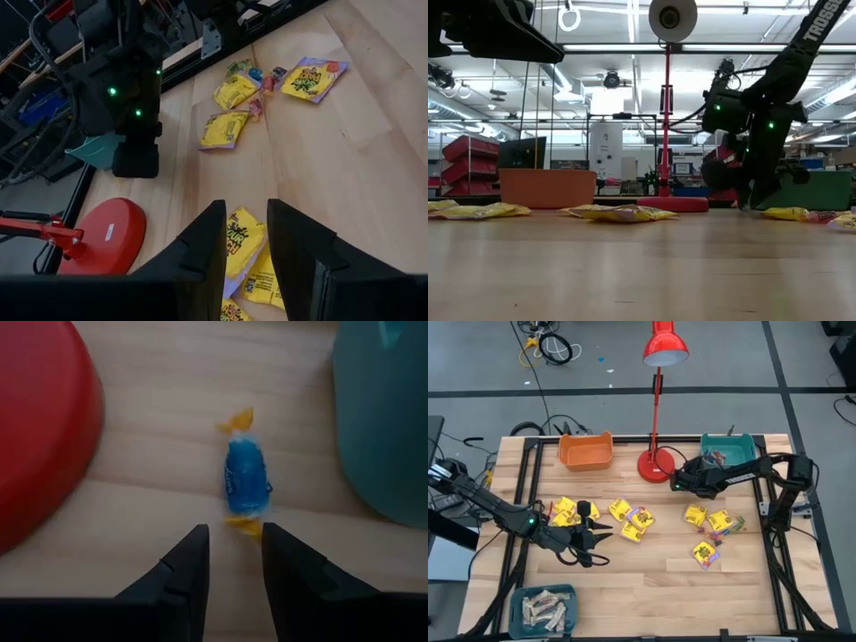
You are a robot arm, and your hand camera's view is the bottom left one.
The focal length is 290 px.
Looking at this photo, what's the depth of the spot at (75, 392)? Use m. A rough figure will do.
0.12 meters
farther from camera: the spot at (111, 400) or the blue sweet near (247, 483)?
the spot at (111, 400)
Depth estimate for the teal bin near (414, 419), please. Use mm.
89 millimeters
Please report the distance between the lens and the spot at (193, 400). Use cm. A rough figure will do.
15 centimeters
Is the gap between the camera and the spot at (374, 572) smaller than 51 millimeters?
nope
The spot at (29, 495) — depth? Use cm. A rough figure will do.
10 centimeters
